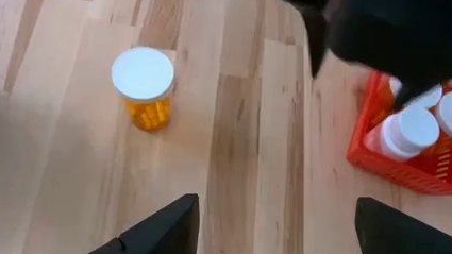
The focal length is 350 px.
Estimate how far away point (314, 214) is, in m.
0.309
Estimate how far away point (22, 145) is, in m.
0.284
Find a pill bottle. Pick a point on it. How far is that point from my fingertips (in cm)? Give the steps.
Where the fingertips would meet: at (283, 215), depth ≈ 11.0 cm
Pill bottle: at (405, 134), depth ≈ 27.2 cm
Ahead = object depth − fingertip depth = 27.2 − 11.0 = 16.2 cm
Right of the fingertips ≈ 11.2 cm
Down from the fingertips ≈ -3.6 cm
Distance = √(ahead² + right² + down²) = √(16.2² + 11.2² + (-3.6)²) = 20.0 cm
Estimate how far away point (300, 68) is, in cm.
36.1
